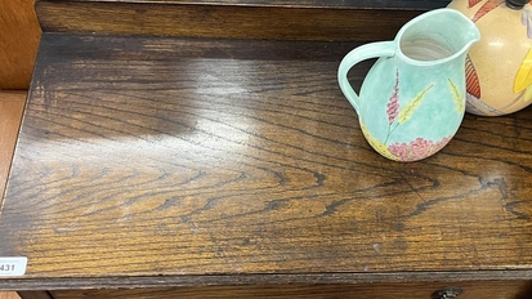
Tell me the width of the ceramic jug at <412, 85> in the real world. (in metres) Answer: 0.198 metres.
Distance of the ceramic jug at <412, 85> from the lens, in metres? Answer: 1.114 metres.
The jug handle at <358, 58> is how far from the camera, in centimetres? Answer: 111.6 centimetres.
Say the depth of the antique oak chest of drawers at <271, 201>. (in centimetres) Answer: 118.6 centimetres.
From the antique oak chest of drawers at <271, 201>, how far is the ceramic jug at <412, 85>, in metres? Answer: 0.235 metres.
